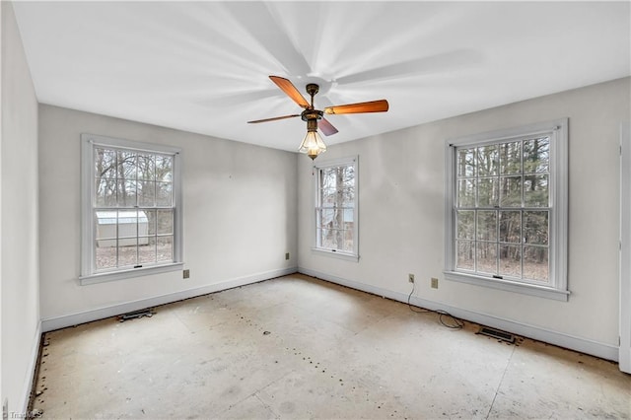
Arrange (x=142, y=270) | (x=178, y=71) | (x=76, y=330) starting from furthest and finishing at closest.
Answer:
(x=142, y=270) > (x=76, y=330) > (x=178, y=71)

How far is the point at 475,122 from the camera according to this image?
10.6ft

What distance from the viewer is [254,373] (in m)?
2.28

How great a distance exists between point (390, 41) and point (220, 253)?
3.70m

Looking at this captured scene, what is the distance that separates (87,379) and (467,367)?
3077 mm

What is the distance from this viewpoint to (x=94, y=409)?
6.18ft

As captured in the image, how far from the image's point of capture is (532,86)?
2578 millimetres

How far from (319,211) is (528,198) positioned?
10.3 ft

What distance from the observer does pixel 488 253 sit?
10.6ft

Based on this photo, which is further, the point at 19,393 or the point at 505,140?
the point at 505,140

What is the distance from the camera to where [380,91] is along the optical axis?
2.67 metres

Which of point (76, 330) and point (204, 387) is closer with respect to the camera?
point (204, 387)

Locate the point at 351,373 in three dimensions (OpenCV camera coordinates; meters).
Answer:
(0.29, 1.33, 2.29)

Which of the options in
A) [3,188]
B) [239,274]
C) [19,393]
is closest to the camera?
[3,188]

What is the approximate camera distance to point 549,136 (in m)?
2.81

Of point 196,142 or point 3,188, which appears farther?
point 196,142

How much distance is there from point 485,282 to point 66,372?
4.07 metres

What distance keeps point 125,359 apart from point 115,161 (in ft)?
7.61

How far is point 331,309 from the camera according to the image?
3662mm

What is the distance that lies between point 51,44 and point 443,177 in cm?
383

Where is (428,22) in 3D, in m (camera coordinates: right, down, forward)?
(0.69, -1.15, 1.71)

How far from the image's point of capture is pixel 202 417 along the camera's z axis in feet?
5.96

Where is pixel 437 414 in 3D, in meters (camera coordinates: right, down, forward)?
(0.80, 1.35, 1.84)
